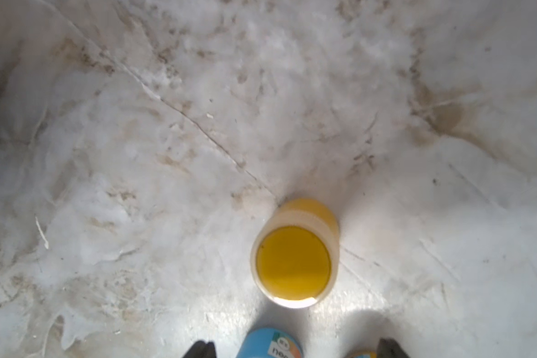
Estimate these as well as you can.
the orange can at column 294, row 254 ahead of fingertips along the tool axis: 2.8 cm
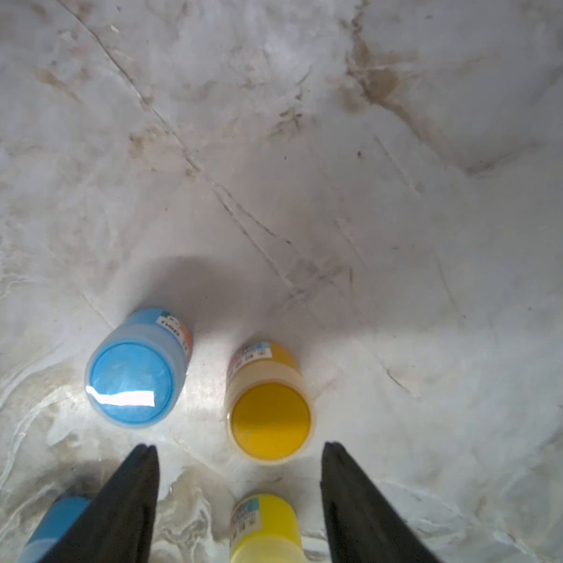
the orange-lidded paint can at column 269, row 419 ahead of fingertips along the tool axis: 1.9 cm
